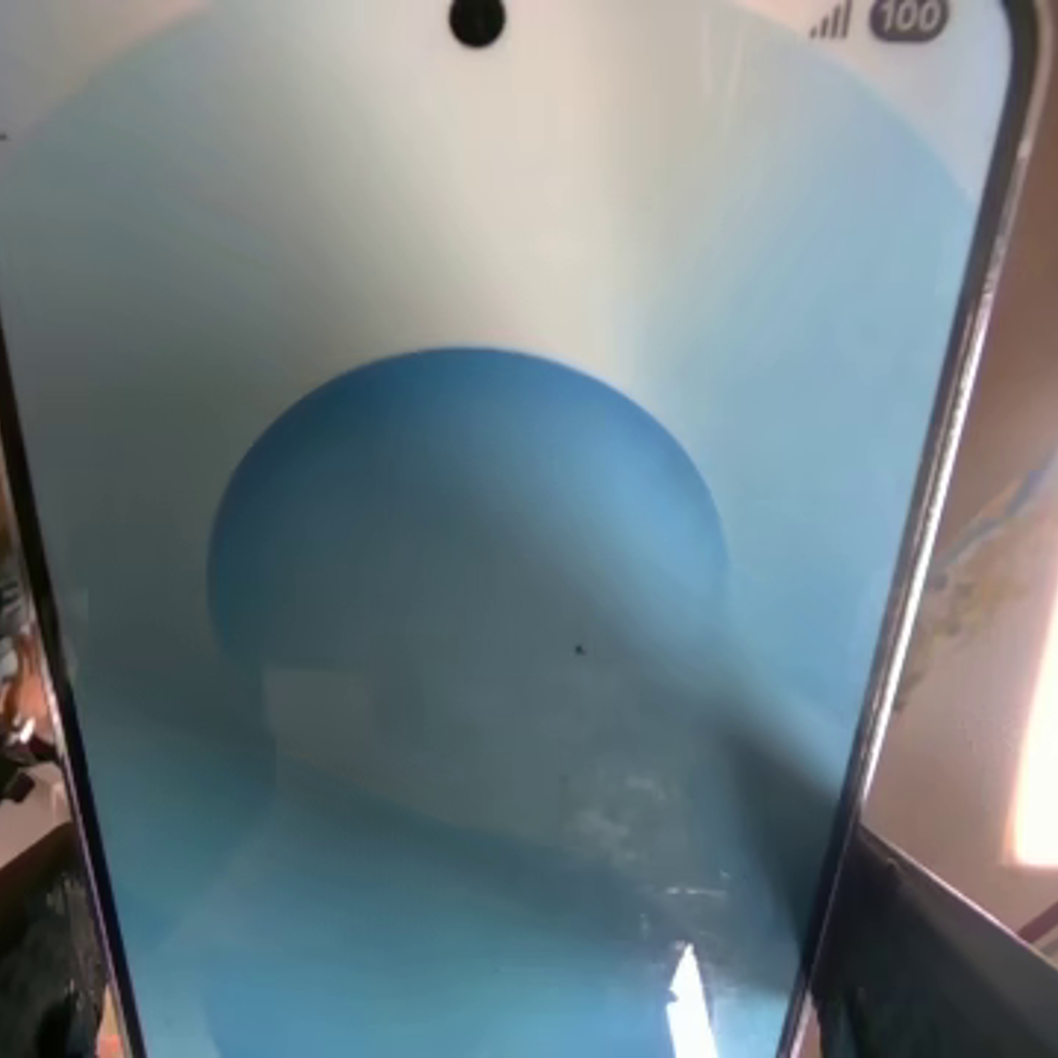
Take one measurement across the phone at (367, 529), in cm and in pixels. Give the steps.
Real span ≈ 7.2 cm
Edges: (19, 529), (927, 529)
Apparent span = 927 - 19 = 908 px
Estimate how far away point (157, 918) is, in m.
0.093
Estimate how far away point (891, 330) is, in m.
0.068
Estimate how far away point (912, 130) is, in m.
0.062
